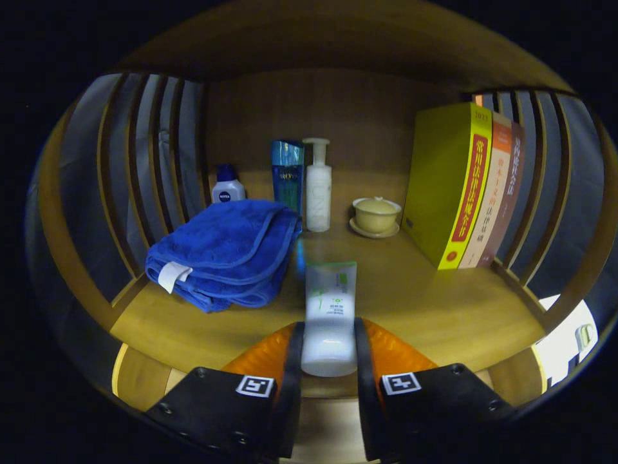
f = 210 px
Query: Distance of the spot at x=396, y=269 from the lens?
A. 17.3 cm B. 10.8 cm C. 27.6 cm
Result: C.
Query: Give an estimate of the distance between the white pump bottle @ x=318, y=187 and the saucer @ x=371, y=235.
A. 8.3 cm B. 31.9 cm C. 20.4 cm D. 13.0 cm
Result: D.
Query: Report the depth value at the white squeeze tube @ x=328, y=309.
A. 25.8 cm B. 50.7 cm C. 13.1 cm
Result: C.
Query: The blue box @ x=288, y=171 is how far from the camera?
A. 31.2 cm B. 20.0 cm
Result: A.
